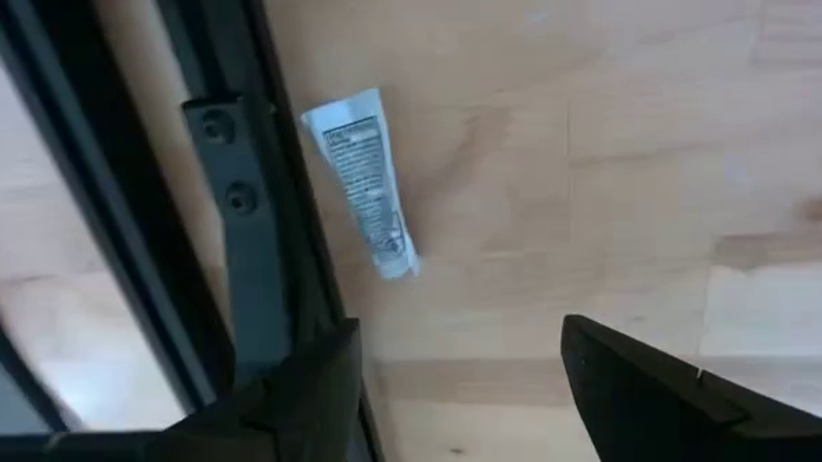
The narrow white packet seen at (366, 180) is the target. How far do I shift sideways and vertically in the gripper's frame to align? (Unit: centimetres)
Left 2.6 cm; up 2.9 cm
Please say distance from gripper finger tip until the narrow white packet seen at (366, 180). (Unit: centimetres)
5.9 cm
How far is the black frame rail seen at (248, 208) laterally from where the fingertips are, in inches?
Left 2.3 in
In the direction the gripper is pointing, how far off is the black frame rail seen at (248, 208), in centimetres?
2.5 cm
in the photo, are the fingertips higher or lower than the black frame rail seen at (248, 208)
Lower
